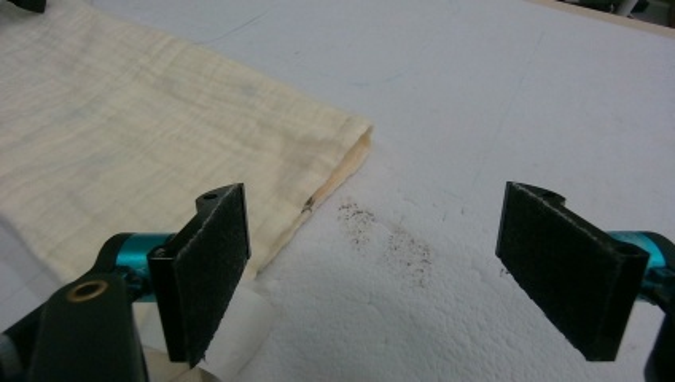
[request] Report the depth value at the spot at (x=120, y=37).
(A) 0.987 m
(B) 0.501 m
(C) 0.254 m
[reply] (C)
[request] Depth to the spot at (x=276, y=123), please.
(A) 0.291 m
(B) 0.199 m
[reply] (B)
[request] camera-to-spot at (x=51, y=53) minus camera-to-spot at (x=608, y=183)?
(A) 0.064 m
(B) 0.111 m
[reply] (A)
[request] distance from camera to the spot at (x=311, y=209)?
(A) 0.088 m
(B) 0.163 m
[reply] (B)
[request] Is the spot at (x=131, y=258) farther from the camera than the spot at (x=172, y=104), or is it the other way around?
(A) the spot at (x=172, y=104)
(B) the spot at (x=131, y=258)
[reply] (A)
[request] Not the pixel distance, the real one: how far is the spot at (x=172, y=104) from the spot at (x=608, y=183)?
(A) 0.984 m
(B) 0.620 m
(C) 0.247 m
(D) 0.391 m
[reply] (C)
